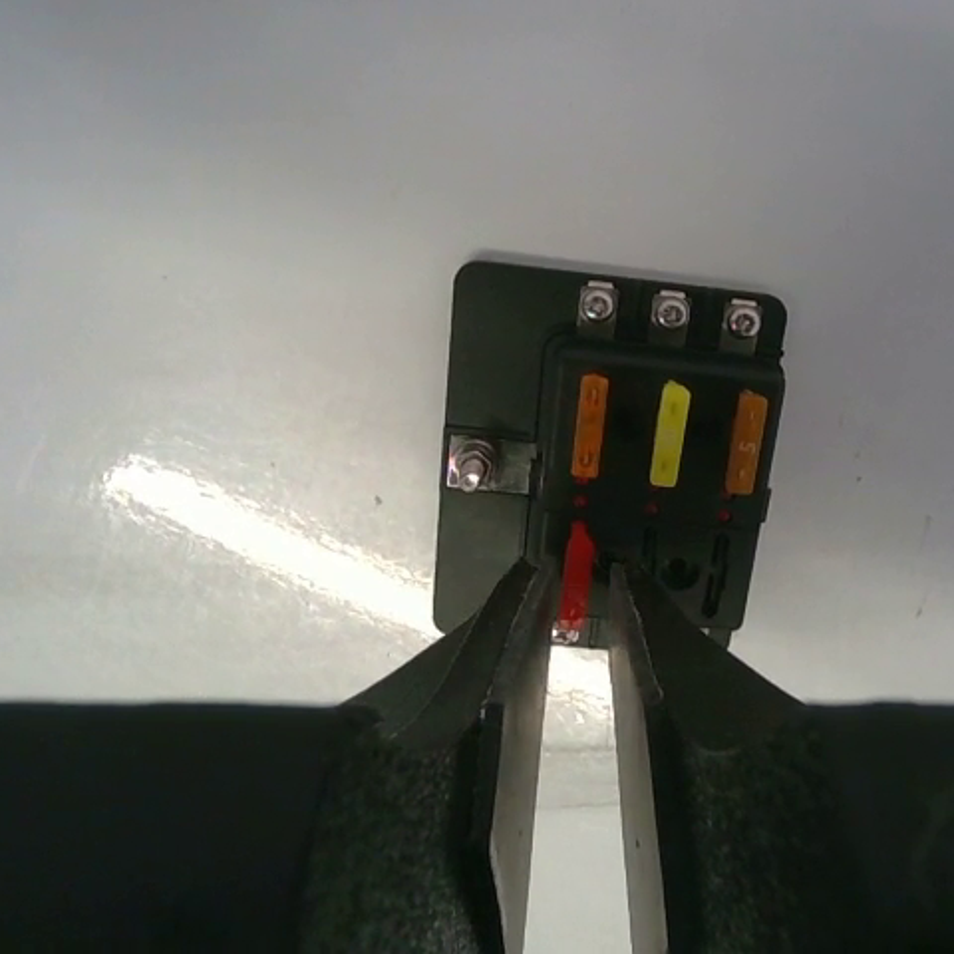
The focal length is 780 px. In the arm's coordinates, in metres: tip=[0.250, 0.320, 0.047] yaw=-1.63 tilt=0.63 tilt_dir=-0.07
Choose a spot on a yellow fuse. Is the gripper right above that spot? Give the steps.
Yellow fuse: pixel (674, 402)
Where the gripper would land: (565, 565)
Gap right in the picture ≈ 0.022 m
Gap up in the picture ≈ 0.031 m
Picture right, in the arm's axes = (cos(yaw), sin(yaw)) = (cos(-1.63), sin(-1.63)) = (-0.059, -0.998)
Picture up, in the arm's axes = (-sin(yaw), cos(yaw)) = (0.998, -0.059)
Move = gap right × picture right + gap up × picture up = 0.022 × (-0.059, -0.998) + 0.031 × (0.998, -0.059) = (0.030, -0.024) m
Target = tip + move = (0.250, 0.320) + (0.030, -0.024) = (0.280, 0.296) m
Distance to move = √(0.030² + (-0.024)²) = 0.038 m
Lined up (within 0.02 m)? 0.038 ≥ 0.02, so no
